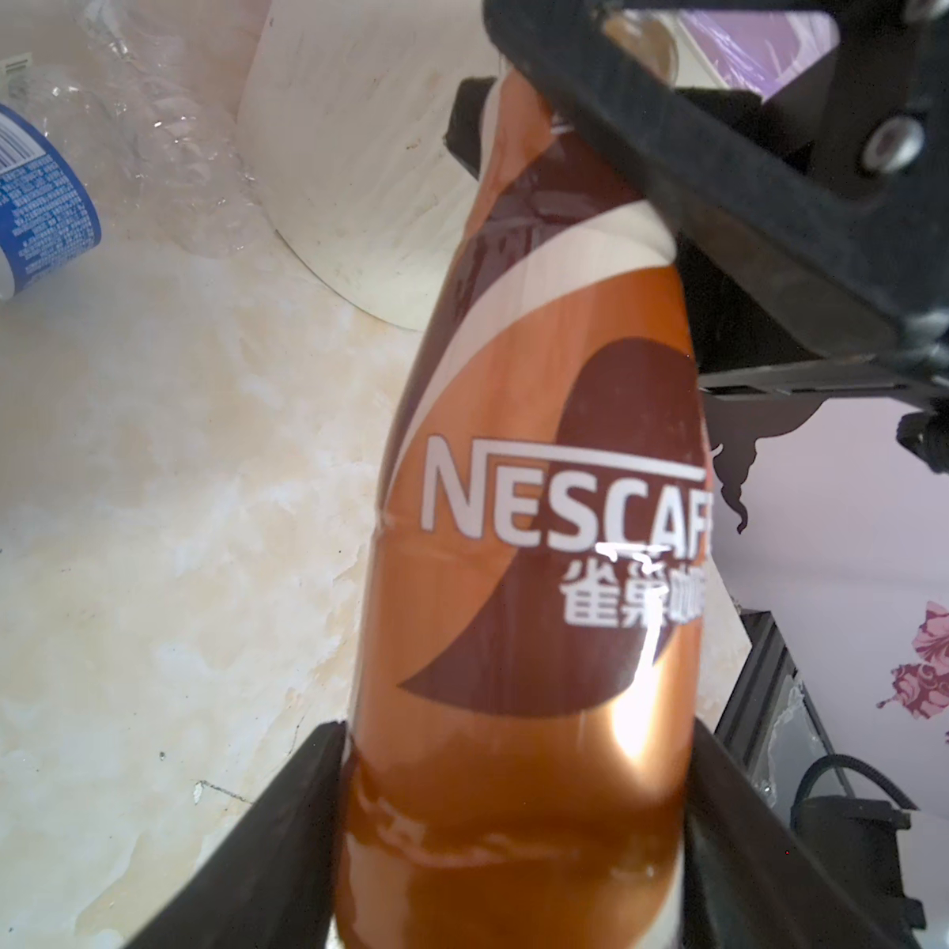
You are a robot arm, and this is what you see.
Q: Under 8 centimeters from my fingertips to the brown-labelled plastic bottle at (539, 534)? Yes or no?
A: yes
